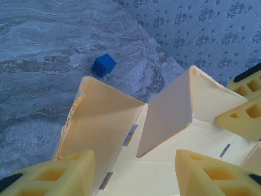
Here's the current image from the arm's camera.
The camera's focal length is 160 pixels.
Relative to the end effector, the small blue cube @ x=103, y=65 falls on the left.
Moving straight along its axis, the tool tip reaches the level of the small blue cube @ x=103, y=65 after 26.6cm.
